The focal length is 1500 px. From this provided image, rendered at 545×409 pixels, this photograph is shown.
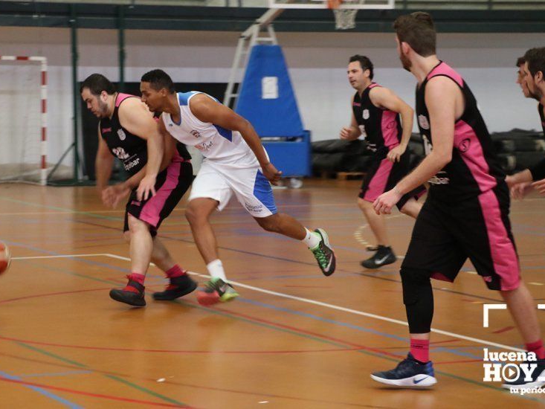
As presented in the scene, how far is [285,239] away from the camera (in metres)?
17.6

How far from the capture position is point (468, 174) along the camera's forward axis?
744 cm

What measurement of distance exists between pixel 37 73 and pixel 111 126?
21807 millimetres

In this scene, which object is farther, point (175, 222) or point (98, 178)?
point (175, 222)

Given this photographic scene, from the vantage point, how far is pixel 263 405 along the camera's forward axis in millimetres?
7022

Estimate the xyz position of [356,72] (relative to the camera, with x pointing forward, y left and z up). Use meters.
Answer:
(14.34, -0.80, 1.26)

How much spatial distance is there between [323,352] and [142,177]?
308 cm

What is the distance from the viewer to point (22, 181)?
32.7 m

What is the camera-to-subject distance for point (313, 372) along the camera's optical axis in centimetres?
800

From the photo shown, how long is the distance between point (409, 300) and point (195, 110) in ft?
11.7

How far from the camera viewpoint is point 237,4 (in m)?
33.6

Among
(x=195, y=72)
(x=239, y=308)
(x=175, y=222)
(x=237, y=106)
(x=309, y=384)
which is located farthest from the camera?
(x=195, y=72)

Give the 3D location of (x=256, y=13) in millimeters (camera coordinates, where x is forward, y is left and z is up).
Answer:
(32892, 358, 4186)

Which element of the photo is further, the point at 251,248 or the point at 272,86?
the point at 272,86

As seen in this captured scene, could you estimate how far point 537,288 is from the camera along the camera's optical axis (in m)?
12.2

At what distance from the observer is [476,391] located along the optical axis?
24.3ft

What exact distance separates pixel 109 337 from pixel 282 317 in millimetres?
1514

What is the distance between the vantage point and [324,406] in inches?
276

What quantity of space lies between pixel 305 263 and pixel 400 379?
7.15 m

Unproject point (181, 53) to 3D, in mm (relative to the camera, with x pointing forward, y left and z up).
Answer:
(34202, 2064, 3425)

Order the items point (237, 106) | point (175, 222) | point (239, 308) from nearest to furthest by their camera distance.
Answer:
1. point (239, 308)
2. point (175, 222)
3. point (237, 106)

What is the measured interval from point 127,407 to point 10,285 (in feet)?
18.6

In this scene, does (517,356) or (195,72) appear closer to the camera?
(517,356)
